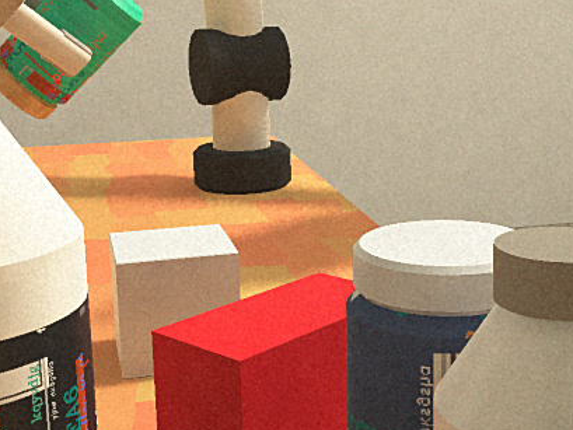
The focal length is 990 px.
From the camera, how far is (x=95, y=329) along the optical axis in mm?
536

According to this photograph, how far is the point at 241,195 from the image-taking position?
845mm

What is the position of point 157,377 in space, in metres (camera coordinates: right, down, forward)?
(-0.045, 0.057, 0.359)

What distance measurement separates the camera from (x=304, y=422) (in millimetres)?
354

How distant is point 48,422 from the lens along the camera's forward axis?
9.59 inches

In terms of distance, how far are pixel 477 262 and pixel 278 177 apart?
0.576 m

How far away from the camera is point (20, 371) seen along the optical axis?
0.772 feet

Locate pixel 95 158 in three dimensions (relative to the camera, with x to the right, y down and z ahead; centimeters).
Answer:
(-19.4, -5.8, 103.2)

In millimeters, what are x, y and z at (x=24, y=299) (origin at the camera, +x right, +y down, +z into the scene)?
(-60, 19, 233)

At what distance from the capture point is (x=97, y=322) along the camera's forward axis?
1.794 ft

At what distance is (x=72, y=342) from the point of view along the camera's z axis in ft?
0.817

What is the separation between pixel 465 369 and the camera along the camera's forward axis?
22.4cm

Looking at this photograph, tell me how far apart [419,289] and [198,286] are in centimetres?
20.0

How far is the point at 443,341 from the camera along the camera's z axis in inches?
11.10
